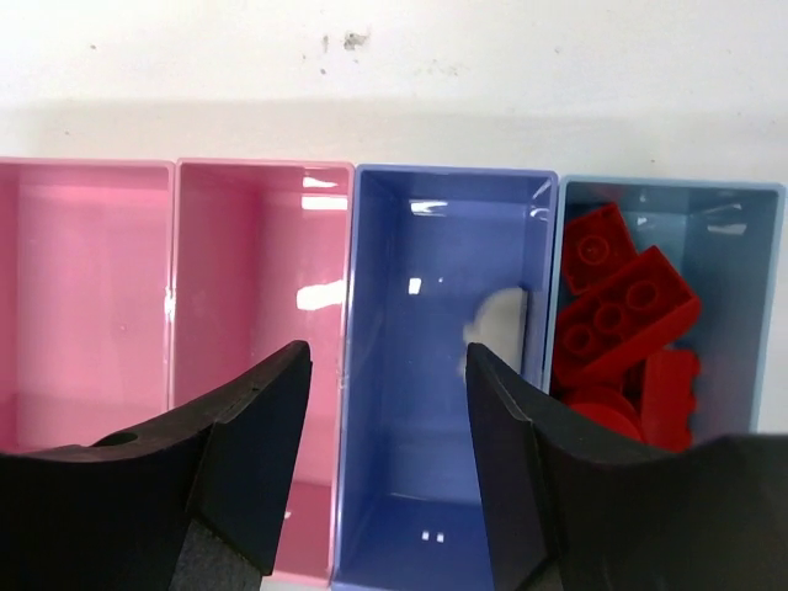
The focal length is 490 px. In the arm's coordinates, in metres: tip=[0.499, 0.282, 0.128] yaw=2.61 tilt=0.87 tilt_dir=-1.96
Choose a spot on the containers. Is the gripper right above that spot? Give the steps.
Containers: at (260, 246)
Where the gripper would land: (429, 327)
Error right in the image ≈ -0.091 m
Error up in the image ≈ 0.042 m
Image right, in the arm's axes = (cos(yaw), sin(yaw)) = (cos(2.61), sin(2.61)) = (-0.862, 0.507)
Image up, in the arm's axes = (-sin(yaw), cos(yaw)) = (-0.507, -0.862)
Move = error right · image right + error up · image up = -0.091 · (-0.862, 0.507) + 0.042 · (-0.507, -0.862) = (0.057, -0.082) m
New position = tip + move = (0.499, 0.282) + (0.057, -0.082) = (0.556, 0.200) m
Distance to move = √(0.057² + (-0.082)²) = 0.100 m
Lined up (within 0.02 m)? 0.100 ≥ 0.02, so no
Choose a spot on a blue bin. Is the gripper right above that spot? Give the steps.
Blue bin: at (406, 494)
Where the gripper would land: (429, 327)
Error right in the image ≈ -0.012 m
Error up in the image ≈ -0.090 m
Image right, in the arm's axes = (cos(yaw), sin(yaw)) = (cos(2.61), sin(2.61)) = (-0.862, 0.507)
Image up, in the arm's axes = (-sin(yaw), cos(yaw)) = (-0.507, -0.862)
Move = error right · image right + error up · image up = -0.012 · (-0.862, 0.507) + (-0.090) · (-0.507, -0.862) = (0.056, 0.071) m
New position = tip + move = (0.499, 0.282) + (0.056, 0.071) = (0.555, 0.353) m
Distance to move = √(0.056² + 0.071²) = 0.090 m
Lined up (within 0.02 m)? 0.090 ≥ 0.02, so no
